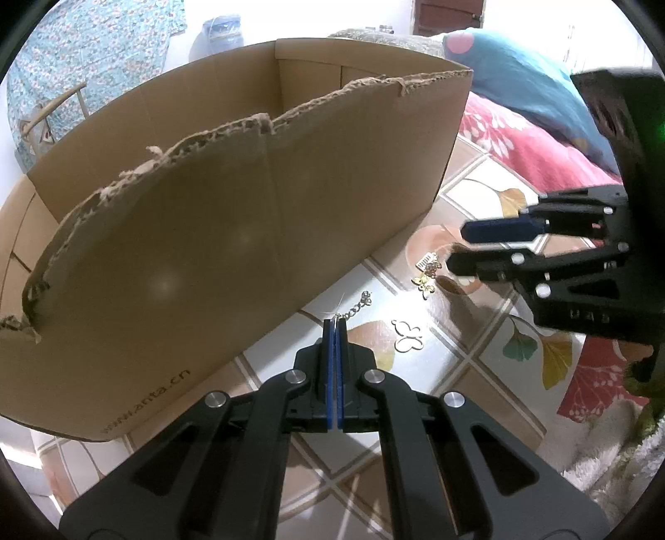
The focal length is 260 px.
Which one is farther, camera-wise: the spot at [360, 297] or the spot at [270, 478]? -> The spot at [360, 297] is further.
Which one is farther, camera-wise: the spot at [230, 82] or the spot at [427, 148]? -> The spot at [230, 82] is further.
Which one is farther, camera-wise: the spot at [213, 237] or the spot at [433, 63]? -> The spot at [433, 63] is further.
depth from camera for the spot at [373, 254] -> Depth: 16.3 cm.
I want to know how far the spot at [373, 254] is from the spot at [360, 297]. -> Best guess: 3.3 cm.
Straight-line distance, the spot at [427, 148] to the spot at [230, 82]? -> Estimated: 21.4 cm.
